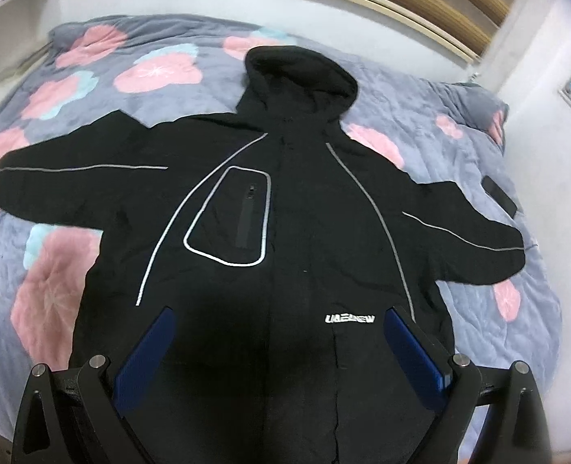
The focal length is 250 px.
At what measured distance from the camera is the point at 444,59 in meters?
0.679

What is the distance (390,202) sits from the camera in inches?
17.27

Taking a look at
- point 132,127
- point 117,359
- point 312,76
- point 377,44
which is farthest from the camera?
point 377,44

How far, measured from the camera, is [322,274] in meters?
0.346

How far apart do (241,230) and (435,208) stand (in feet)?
1.281

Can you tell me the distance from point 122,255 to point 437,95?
1.057 metres

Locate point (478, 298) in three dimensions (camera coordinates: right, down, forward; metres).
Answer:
(0.410, 0.139, 0.402)

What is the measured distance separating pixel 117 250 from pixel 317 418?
1.114 feet

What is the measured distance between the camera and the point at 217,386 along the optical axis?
0.244 meters

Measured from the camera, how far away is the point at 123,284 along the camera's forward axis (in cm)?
26.6

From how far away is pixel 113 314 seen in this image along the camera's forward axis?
24.5 cm

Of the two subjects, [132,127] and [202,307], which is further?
[132,127]

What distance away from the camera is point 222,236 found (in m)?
0.338

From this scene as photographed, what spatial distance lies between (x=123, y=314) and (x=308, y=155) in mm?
394

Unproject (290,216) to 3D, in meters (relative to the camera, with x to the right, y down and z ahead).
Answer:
(0.008, -0.024, 0.379)

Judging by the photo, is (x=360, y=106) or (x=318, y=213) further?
(x=360, y=106)

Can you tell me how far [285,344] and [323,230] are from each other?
17.7 cm

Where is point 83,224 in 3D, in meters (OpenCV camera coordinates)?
(-0.311, -0.013, 0.293)

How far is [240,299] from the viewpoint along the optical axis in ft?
0.992

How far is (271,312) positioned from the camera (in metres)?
0.303

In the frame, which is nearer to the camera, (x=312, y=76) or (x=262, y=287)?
(x=262, y=287)

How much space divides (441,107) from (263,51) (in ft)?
2.229

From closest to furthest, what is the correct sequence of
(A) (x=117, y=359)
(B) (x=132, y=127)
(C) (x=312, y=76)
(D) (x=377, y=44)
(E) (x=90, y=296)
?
(A) (x=117, y=359)
(E) (x=90, y=296)
(B) (x=132, y=127)
(C) (x=312, y=76)
(D) (x=377, y=44)
